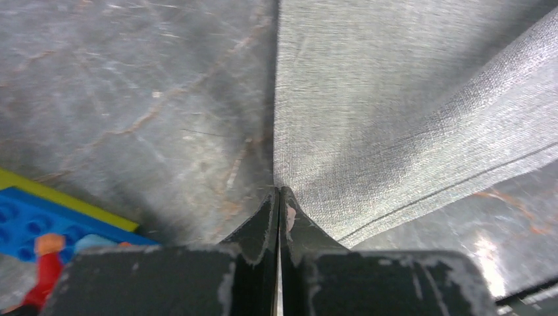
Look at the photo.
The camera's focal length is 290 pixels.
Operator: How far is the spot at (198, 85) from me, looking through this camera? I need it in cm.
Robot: 15.8 centimetres
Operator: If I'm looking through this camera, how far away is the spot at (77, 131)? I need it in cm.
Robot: 15.7 centimetres
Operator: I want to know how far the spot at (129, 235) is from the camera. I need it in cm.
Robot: 15.5 centimetres
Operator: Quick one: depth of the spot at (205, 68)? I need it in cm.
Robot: 15.6 centimetres
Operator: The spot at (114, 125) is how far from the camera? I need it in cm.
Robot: 15.8 centimetres
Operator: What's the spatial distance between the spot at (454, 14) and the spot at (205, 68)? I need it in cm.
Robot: 14.3 centimetres
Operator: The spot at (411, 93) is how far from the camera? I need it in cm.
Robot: 16.7 centimetres
